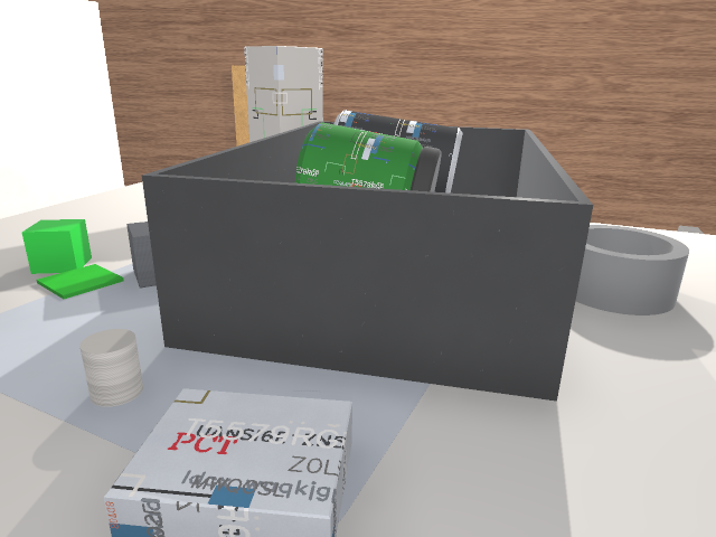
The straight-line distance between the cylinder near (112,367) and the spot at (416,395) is 18 cm.
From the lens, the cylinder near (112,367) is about 29 cm away.
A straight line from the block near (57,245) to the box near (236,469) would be 36 cm long.
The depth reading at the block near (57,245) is 47 cm.
